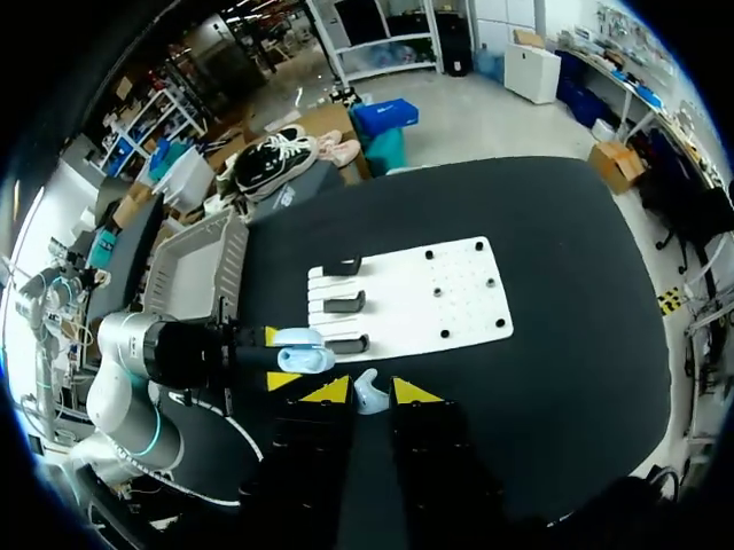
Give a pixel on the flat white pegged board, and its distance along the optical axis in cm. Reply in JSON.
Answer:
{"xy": [436, 299], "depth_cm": 33.4}

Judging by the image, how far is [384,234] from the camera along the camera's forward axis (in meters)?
0.400

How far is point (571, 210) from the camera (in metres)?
0.329

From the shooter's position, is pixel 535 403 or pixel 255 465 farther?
pixel 255 465

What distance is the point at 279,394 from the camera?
0.346 metres

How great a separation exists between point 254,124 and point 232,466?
3.442m

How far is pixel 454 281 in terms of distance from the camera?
33.6cm

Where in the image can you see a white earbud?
[367,400]

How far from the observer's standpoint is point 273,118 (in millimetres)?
2244

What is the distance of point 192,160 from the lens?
3.903ft

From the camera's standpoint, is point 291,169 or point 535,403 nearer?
point 535,403

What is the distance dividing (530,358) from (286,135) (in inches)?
35.45

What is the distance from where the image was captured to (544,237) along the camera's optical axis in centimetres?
32.8

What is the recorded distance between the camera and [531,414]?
0.825 feet

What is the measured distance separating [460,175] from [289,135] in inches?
23.89

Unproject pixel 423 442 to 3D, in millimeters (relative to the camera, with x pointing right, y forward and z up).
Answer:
(17, 67, -51)

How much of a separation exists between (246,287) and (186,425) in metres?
0.371

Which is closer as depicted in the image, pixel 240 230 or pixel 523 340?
pixel 523 340

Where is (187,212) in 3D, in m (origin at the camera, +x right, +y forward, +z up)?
(-1.326, 1.307, 0.541)
